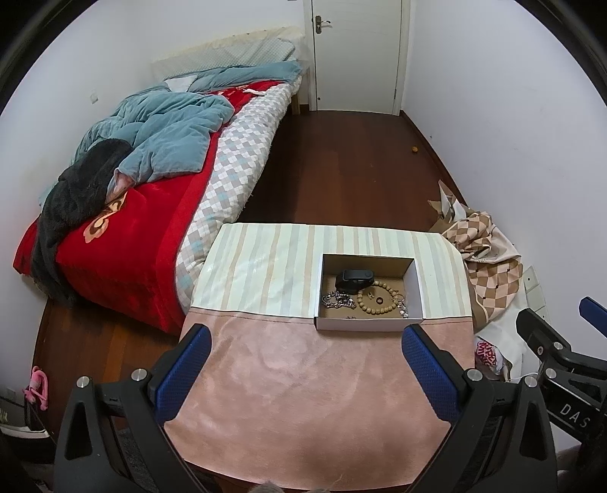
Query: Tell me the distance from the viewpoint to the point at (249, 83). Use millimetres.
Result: 1275 millimeters.
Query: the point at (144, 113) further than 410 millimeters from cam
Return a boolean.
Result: True
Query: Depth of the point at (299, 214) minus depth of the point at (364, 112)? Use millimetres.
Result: -786 millimeters.
